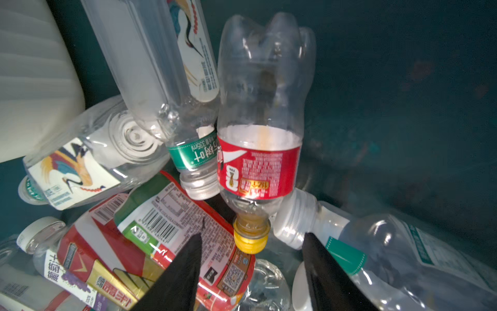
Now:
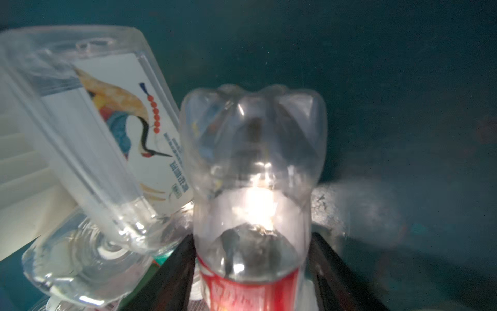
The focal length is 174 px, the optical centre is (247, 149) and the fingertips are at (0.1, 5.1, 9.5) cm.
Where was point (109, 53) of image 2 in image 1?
out of view
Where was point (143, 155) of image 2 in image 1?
[186, 43]
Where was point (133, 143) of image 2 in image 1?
[182, 30]
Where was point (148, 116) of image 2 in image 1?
[191, 18]
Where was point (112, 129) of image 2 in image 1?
[171, 12]
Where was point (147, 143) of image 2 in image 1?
[189, 37]
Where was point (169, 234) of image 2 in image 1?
[196, 120]
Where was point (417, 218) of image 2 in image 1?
[372, 140]
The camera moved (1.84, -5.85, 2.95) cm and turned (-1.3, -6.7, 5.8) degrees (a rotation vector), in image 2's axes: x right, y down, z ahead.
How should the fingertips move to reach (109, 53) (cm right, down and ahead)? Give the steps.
Match in image 1: out of view, so can't triangulate
Depth: about 7.9 cm
Right of the camera: about -6.3 cm
Down from the camera: about -4.0 cm
Offset = (right, down, depth) - fingertips = (-6.3, -4.0, 7.9) - (0.1, 5.1, 9.5) = (-6.4, -9.1, -1.6) cm
If I closed now, would that point be between the fingertips? no
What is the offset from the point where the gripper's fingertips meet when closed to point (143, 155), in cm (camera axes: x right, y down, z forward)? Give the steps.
Match in image 1: (186, 43)
Lens distortion: small, but non-square pixels can throw off triangulation
Depth: about 8.7 cm
Right of the camera = (x - centre x) * depth / focal length = (143 - 247) * 8.7 / 174 = -5.2 cm
Down from the camera = (y - centre y) * depth / focal length = (155 - 149) * 8.7 / 174 = 0.3 cm
Offset = (right, down, depth) - fingertips = (-5.2, 0.3, 8.7) - (0.1, 5.1, 9.5) = (-5.3, -4.8, -0.8) cm
If I closed now, would that point be between the fingertips? no
